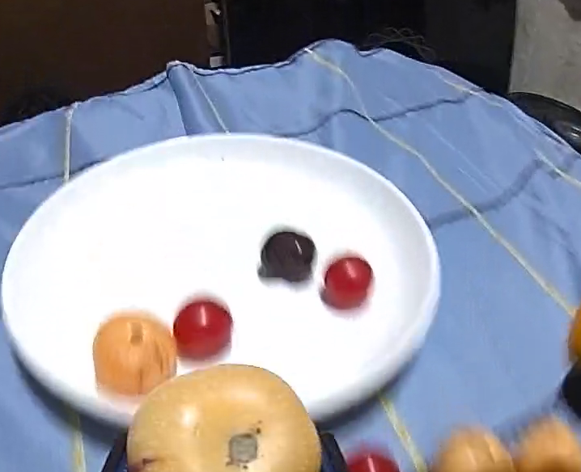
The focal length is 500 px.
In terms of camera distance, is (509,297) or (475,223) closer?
(509,297)

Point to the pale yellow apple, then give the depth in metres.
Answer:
(222,454), 0.089 metres

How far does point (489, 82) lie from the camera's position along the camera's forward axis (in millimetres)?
1548

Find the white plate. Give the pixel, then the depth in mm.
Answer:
(149, 180), 361 mm

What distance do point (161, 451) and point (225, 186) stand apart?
29.9 cm

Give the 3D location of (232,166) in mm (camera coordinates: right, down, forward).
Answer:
(-44, -54, 383)

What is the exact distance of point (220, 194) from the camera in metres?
0.368

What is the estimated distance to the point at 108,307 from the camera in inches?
10.89

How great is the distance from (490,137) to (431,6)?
1.051m

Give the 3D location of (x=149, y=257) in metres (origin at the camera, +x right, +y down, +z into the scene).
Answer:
(-0.091, 0.013, 0.314)

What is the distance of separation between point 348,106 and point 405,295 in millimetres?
273

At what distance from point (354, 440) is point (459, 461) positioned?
57 millimetres

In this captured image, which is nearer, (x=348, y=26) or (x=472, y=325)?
(x=472, y=325)

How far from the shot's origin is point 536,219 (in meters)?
0.366

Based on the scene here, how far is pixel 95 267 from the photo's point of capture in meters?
0.302

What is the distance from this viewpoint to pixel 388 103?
0.532 meters

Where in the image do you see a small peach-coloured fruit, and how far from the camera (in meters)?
[133,353], 0.216 meters

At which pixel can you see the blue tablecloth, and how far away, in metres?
[513,180], 0.412 metres

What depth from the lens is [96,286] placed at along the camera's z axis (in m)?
0.289

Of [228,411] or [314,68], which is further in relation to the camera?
[314,68]

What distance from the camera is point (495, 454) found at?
0.193 m
